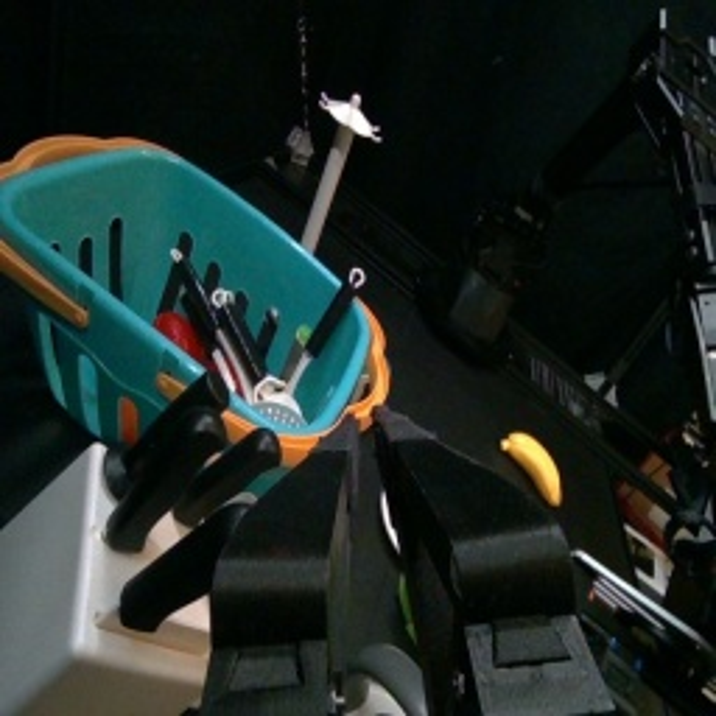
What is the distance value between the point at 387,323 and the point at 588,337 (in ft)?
1.952

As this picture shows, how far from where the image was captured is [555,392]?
81.5 cm

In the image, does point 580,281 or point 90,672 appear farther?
point 580,281

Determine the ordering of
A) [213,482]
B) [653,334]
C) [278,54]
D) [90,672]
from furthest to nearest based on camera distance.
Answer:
[653,334], [278,54], [213,482], [90,672]

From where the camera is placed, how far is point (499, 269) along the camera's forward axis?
757 mm

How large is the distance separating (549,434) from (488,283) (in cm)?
21.8

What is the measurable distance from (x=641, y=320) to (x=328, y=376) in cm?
91.8

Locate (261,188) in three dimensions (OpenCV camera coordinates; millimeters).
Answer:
(-175, -232, 782)

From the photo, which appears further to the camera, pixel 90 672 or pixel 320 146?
pixel 320 146

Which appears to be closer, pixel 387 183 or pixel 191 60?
pixel 191 60

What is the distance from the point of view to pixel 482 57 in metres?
0.884

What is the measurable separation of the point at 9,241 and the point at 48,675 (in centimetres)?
19.3

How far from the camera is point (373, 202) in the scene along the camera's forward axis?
39.88 inches

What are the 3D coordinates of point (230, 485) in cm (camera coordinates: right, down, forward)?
(-6.0, 4.3, 20.2)

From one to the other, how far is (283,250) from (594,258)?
0.824 metres

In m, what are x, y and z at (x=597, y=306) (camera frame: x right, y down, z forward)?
(0.547, -0.096, 1.004)

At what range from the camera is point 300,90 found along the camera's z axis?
894 millimetres

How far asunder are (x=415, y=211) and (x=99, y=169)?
76.7 cm

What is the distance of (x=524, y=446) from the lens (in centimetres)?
61.4

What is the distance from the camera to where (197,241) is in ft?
1.354

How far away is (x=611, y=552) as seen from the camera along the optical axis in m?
0.607

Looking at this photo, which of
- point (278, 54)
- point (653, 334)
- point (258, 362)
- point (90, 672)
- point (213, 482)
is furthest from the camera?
point (653, 334)

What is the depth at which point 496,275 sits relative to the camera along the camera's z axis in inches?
29.93
